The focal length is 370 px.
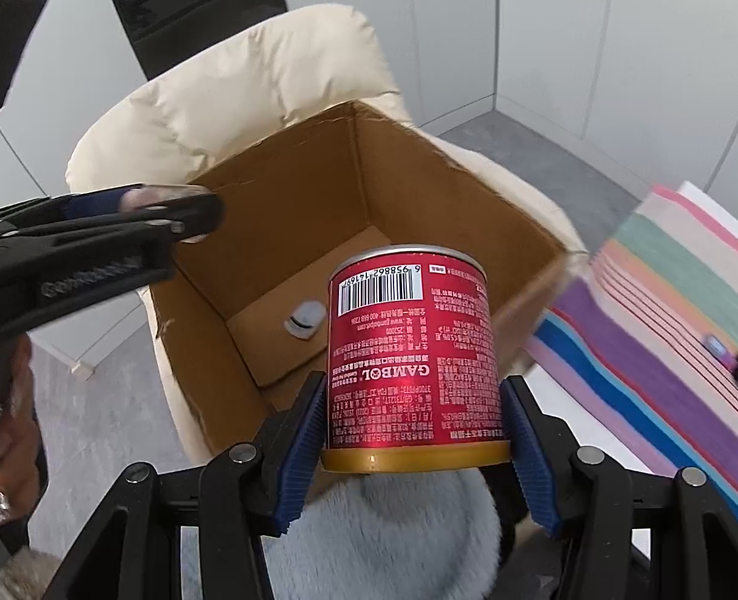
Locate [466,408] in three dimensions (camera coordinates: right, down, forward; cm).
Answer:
(2.4, 2.7, 8.8)

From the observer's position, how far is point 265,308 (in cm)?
50.2

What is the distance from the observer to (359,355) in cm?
9.6

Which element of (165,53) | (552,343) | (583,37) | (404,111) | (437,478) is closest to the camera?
(437,478)

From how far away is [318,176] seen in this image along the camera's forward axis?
43.0 cm

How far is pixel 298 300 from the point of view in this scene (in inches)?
19.65

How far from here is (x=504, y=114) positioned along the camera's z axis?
130.5 centimetres

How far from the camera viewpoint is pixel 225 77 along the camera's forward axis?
43.2 centimetres

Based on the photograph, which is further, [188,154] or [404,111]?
[404,111]

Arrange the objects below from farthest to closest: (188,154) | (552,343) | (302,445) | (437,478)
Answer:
(188,154)
(552,343)
(437,478)
(302,445)

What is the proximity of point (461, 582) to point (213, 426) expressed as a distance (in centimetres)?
18.8

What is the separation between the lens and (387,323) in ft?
0.314

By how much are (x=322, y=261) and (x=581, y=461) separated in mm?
484

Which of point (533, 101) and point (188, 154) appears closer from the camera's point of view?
point (188, 154)

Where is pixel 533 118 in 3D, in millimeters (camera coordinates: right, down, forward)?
(604, -683, 1183)

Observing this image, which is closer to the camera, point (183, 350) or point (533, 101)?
point (183, 350)

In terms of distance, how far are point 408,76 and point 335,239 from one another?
811mm

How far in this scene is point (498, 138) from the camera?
1.229m

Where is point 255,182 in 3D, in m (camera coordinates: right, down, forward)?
(-0.128, -0.128, 0.386)

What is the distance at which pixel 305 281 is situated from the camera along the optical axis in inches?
20.29

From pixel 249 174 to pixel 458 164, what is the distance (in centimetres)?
22.0

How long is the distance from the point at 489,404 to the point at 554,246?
0.640ft

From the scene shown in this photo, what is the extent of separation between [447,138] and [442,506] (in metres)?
1.299
